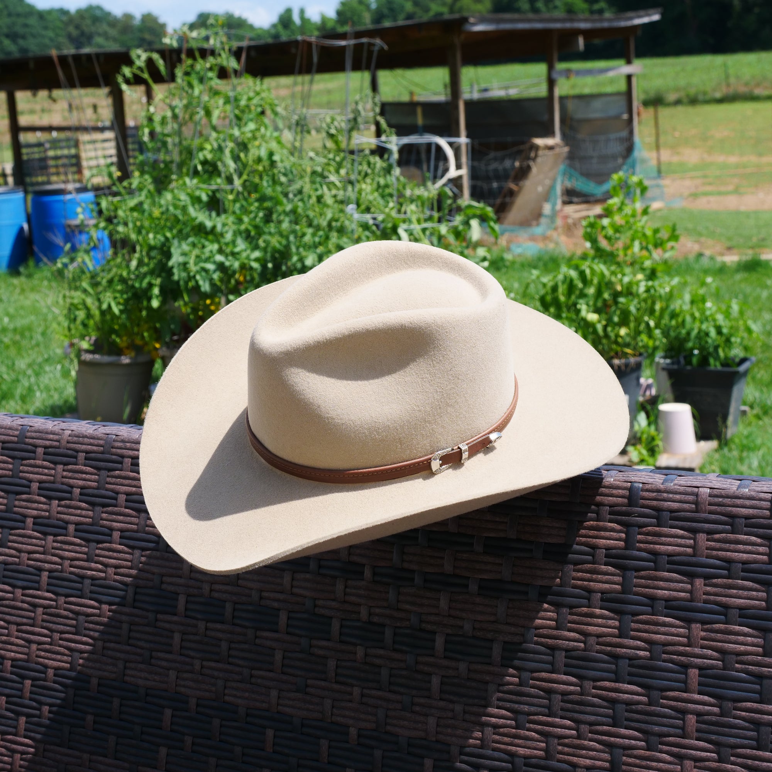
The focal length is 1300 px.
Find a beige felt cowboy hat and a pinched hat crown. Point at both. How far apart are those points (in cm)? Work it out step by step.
Beige felt cowboy hat: pixel (367, 407), depth ≈ 88.4 cm
Pinched hat crown: pixel (379, 357), depth ≈ 88.2 cm
Offset across the image ≈ 3.5 cm
Depth offset = 88.4 - 88.2 = 0.2 cm
Straight-line distance = sqrt(offset across the image^2 + depth offset^2) = sqrt(3.5^2 + 0.2^2) = 3.5 cm
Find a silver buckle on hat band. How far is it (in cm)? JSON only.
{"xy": [463, 453], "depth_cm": 88.6}
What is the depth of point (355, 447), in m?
0.886
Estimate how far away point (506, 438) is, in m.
0.910
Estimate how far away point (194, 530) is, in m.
0.891
